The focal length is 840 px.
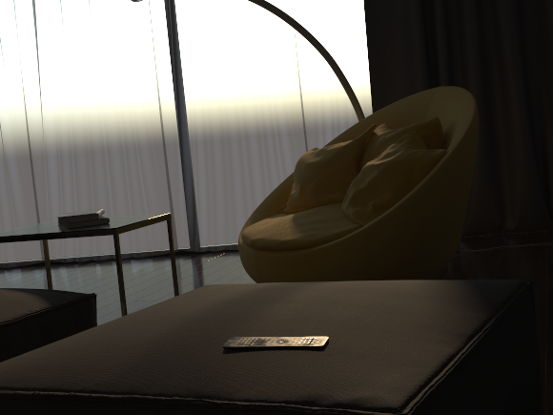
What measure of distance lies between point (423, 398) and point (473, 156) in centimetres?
237

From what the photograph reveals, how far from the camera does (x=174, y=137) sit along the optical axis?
645 centimetres

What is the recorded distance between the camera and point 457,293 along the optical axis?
2.03m

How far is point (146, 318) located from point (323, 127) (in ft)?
13.8

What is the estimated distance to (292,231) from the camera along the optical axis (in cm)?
381

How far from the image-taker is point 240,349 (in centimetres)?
168

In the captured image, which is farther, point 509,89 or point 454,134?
point 509,89

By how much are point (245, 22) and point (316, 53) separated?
0.60m

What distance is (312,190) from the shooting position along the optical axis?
424cm

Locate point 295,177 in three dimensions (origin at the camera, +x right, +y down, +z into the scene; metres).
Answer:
(0.10, -0.16, 4.44)

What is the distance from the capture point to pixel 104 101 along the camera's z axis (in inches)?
255

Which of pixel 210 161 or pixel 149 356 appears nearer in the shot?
pixel 149 356

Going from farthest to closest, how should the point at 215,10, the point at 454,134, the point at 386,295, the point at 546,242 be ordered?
the point at 215,10 → the point at 546,242 → the point at 454,134 → the point at 386,295

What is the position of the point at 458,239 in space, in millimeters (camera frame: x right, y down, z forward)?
(816, 146, 3741)

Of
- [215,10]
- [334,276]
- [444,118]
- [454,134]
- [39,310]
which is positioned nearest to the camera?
[39,310]

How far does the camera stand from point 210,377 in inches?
62.3

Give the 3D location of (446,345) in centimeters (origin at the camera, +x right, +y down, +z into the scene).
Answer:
(33, 27, 165)

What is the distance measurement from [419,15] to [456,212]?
234cm

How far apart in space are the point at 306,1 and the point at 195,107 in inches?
45.3

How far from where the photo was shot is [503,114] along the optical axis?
560 centimetres

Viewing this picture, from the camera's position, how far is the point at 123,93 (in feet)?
21.2

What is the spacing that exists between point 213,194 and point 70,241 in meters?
1.23

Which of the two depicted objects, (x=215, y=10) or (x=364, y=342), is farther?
(x=215, y=10)
